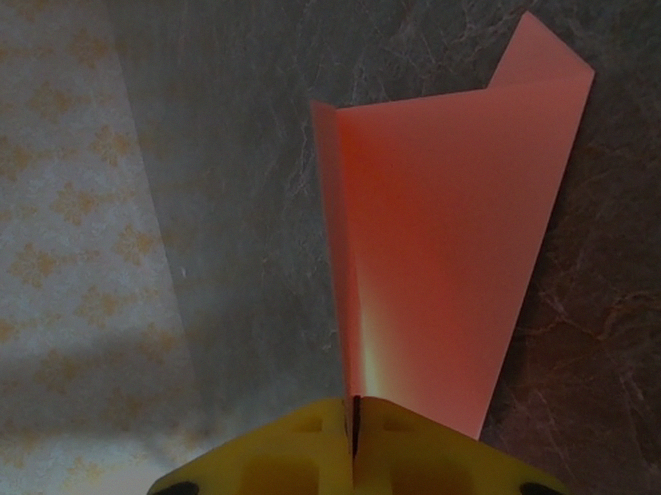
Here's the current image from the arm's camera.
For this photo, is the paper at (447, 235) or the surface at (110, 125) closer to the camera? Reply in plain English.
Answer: In the comparison between the paper at (447, 235) and the surface at (110, 125), the closer to the camera is the paper at (447, 235).
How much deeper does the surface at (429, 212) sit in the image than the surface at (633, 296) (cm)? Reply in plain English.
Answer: The front-to-back separation from the surface at (633, 296) back to the surface at (429, 212) is 3.4 centimeters.
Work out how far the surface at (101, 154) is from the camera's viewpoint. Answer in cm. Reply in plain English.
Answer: Looking through the camera, the surface at (101, 154) is about 73.2 centimeters away.
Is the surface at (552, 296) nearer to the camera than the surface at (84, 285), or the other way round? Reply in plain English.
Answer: Between the surface at (84, 285) and the surface at (552, 296), the one that comes first in depth is the surface at (552, 296).
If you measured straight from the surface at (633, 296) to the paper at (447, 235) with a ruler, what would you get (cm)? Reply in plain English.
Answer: Measured point to point, the surface at (633, 296) and the paper at (447, 235) are 4.2 centimeters apart.
